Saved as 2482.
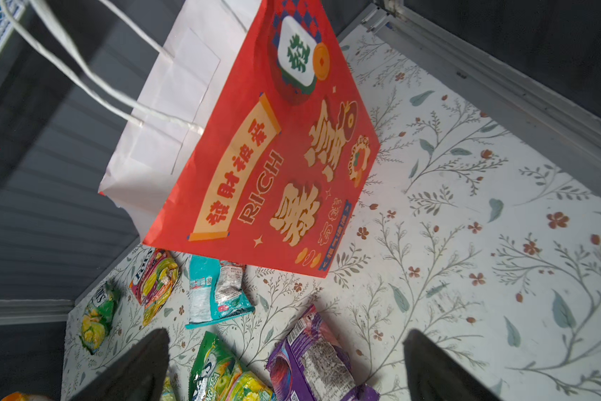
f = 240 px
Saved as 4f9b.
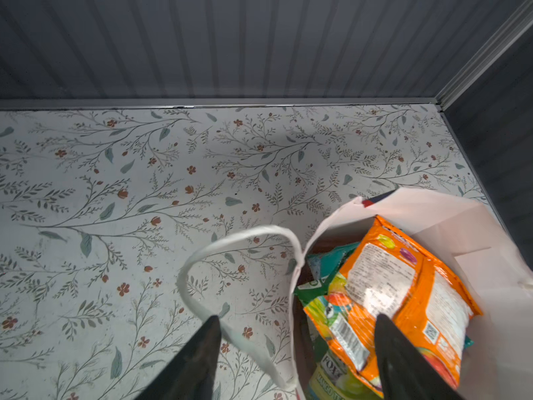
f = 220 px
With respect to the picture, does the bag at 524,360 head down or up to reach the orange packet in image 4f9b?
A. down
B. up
B
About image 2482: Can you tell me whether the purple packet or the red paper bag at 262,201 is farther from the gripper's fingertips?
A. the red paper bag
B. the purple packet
B
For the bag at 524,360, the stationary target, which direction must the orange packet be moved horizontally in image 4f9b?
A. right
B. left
A
